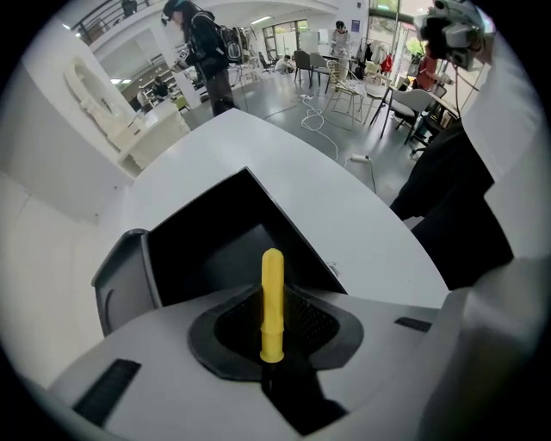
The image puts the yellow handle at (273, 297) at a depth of 10.6 cm.
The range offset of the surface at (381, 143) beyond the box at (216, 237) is 105.5 cm.
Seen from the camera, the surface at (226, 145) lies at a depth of 22.3 cm.
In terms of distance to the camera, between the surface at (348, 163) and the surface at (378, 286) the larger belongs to the surface at (348, 163).
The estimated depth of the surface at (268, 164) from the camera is 18.8 cm.
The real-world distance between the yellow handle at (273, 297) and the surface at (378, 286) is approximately 11.0 cm.
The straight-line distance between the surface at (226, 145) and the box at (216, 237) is 18.2 cm.
